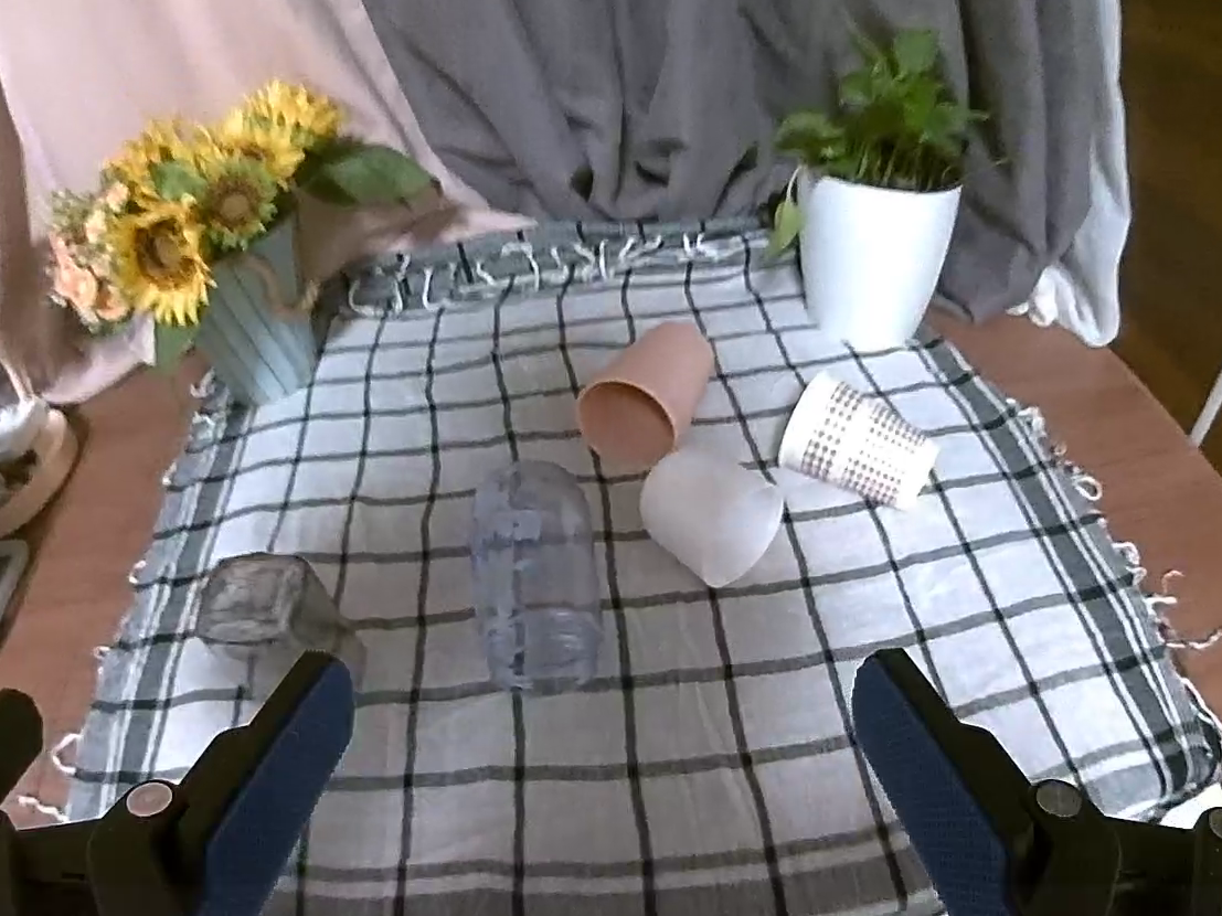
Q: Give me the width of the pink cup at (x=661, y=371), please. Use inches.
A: 2.6 inches
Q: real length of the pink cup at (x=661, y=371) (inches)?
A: 4.6 inches
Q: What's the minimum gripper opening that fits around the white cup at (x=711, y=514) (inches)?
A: 3.2 inches
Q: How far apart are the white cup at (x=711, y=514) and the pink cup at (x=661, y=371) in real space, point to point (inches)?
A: 4.9 inches
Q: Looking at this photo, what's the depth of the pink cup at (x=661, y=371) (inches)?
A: 17.5 inches
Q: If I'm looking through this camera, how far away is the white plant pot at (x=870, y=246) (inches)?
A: 18.7 inches
